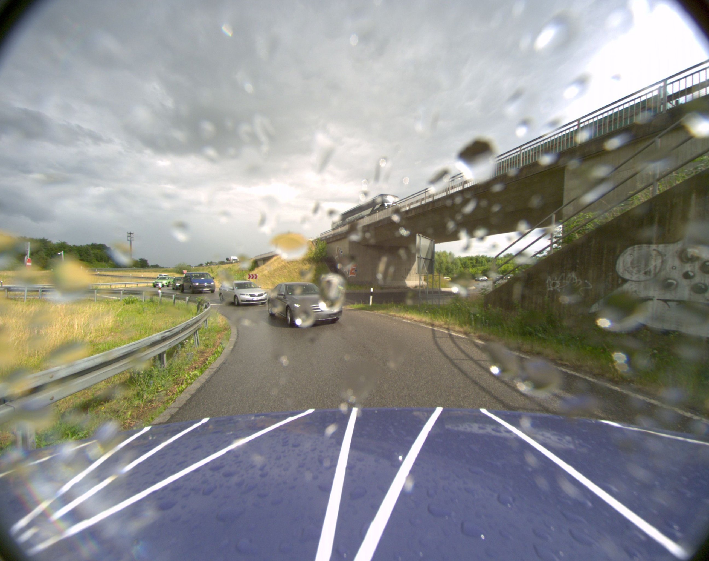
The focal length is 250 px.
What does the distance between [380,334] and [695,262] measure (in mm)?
6213

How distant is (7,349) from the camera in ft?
20.6

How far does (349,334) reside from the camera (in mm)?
7397

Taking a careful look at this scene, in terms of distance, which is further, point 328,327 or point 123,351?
point 328,327

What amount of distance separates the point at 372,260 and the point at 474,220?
50.5ft

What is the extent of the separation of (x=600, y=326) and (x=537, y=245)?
8.57ft

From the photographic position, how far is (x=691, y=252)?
421 cm

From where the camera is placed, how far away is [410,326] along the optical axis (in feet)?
27.7

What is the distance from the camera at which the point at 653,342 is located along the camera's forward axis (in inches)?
181

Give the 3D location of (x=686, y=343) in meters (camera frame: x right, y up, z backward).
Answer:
(5.63, -1.02, -4.24)

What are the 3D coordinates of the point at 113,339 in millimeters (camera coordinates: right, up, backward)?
(-7586, -1749, -7776)

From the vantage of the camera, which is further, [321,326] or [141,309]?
[141,309]

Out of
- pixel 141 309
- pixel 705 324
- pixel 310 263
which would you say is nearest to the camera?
pixel 705 324

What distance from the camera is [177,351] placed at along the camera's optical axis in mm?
4644

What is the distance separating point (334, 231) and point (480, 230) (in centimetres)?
1779

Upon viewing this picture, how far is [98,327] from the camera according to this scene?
8567 mm

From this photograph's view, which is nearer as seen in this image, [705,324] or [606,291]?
[705,324]

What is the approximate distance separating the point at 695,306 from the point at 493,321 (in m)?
4.08

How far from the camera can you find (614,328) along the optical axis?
5.24m

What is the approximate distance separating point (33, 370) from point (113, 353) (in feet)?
4.21

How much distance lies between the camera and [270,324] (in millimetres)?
10943

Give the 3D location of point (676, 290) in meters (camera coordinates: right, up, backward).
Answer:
(5.64, -0.12, -4.38)

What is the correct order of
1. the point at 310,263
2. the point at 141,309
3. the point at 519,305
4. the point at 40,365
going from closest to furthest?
the point at 40,365
the point at 519,305
the point at 141,309
the point at 310,263
